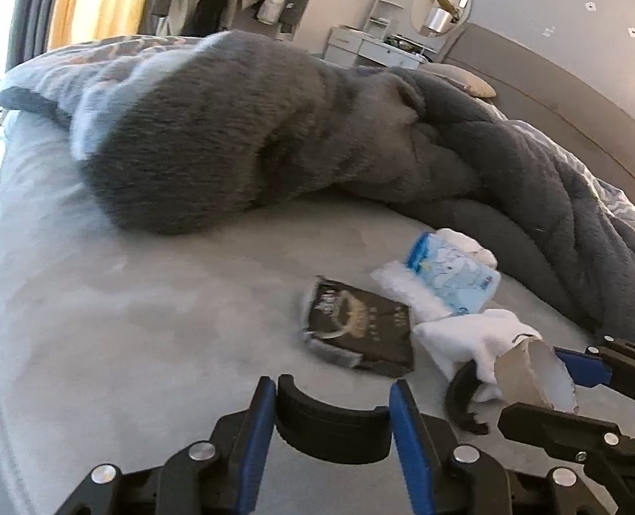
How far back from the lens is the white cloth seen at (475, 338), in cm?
Roughly 18.9 centimetres.
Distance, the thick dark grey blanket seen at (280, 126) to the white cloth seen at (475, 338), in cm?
Roughly 18.7 centimetres.
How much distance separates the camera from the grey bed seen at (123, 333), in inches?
Roughly 6.0 inches.
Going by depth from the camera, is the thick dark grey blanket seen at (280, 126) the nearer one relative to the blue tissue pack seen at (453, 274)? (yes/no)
Yes.
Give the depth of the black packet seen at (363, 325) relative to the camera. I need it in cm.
Roughly 20.2 centimetres.
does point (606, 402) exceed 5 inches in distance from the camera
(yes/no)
Yes.
